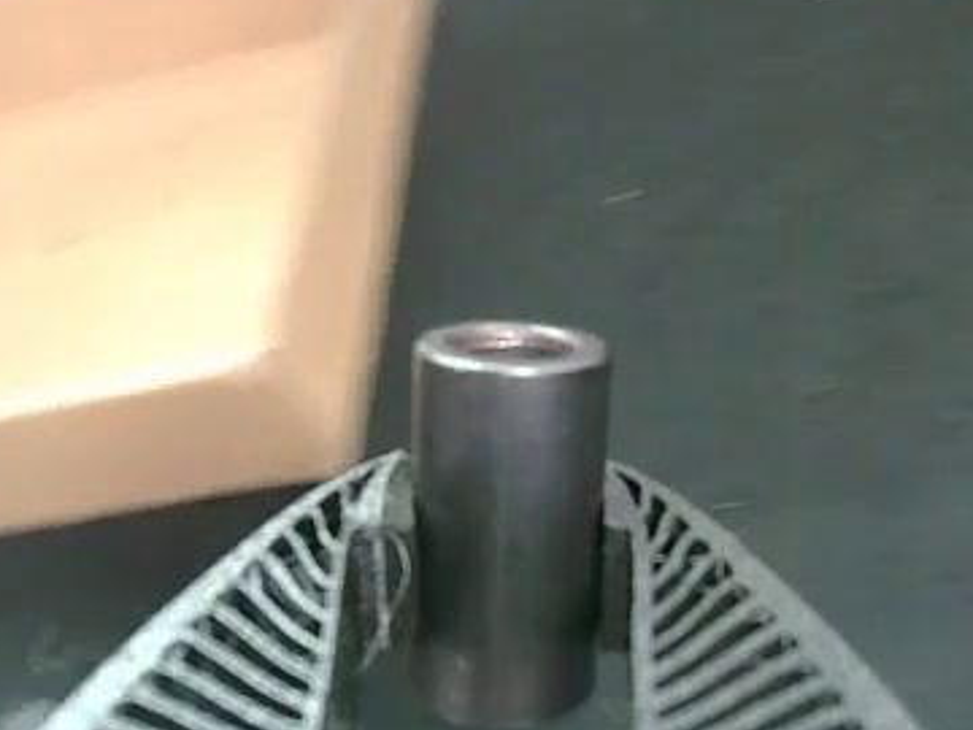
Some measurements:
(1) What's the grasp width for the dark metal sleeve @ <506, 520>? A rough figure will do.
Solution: Close to 0.02 meters.
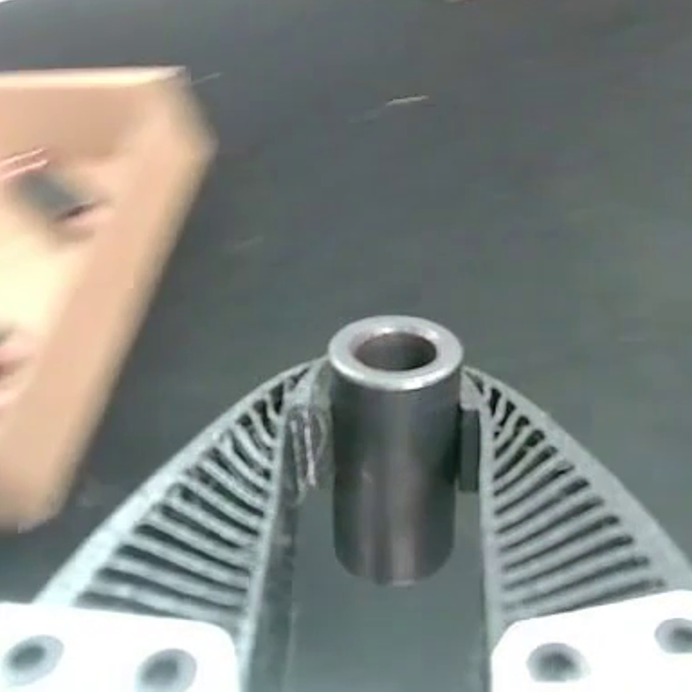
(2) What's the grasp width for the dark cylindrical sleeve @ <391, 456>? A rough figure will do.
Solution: Close to 0.02 meters.
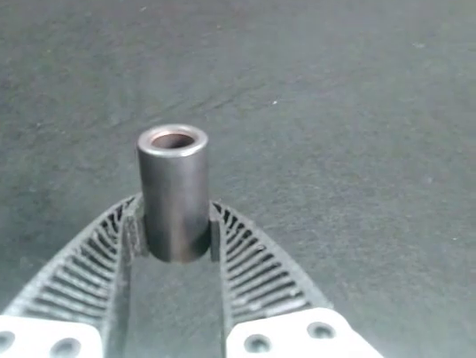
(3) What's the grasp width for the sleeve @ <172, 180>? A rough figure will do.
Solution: Close to 0.02 meters.
